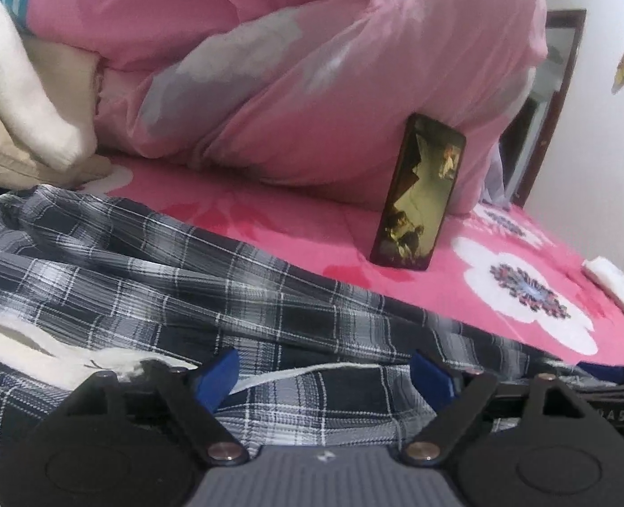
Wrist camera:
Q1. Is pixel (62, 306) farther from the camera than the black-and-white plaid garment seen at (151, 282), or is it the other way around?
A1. the black-and-white plaid garment seen at (151, 282)

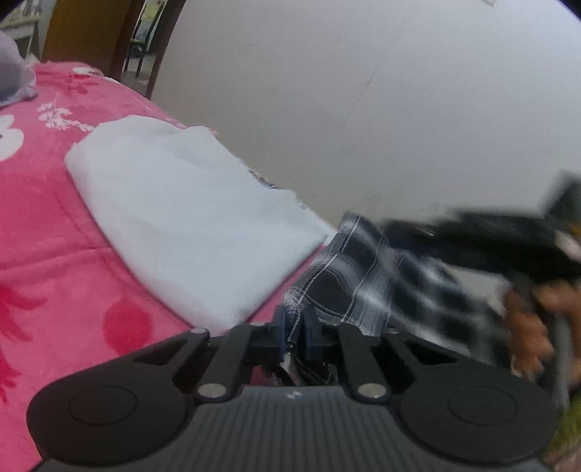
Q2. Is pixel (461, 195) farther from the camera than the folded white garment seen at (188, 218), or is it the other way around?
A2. pixel (461, 195)

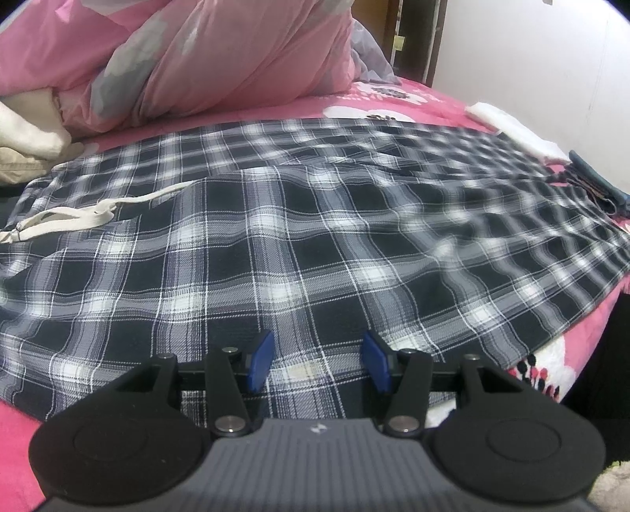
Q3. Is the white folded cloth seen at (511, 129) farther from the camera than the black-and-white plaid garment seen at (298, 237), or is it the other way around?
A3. the white folded cloth

